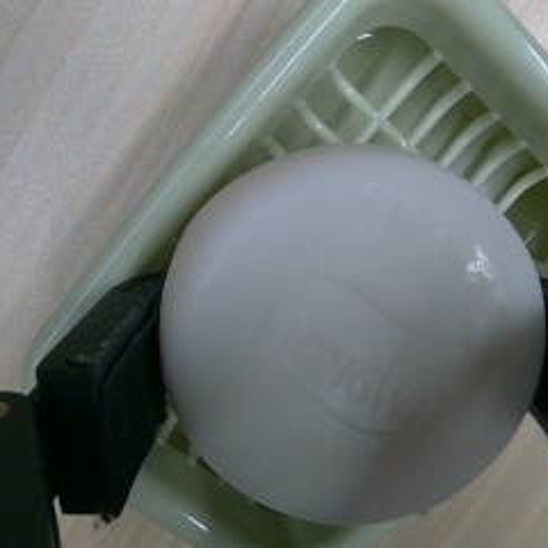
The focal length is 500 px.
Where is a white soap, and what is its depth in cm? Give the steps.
Location: (352, 332)
Edge pixels: (160, 335), (542, 335)
Size in the image = 542 - 160 = 382 px
Actual size ≈ 6.1 cm
Distance from the camera = focal length × actual size / size in the image = 500 × 6.1 / 382 = 8.0 cm
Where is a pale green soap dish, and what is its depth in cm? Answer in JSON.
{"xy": [425, 76], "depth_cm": 11.5}
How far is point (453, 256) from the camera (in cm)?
7.3
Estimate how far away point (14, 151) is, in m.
0.117
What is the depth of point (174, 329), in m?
0.077
